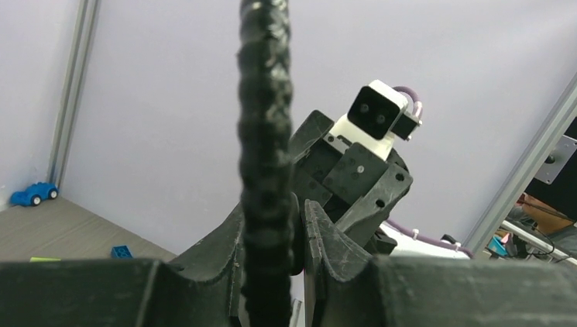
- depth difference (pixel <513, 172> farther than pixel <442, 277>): 66.7 cm
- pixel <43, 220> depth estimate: 77.5 cm
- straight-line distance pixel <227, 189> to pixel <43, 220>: 43.6 cm
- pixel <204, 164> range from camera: 81.9 cm
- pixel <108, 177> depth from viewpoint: 87.5 cm
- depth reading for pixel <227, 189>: 82.4 cm
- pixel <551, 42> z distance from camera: 64.0 cm
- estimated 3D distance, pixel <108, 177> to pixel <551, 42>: 104.0 cm
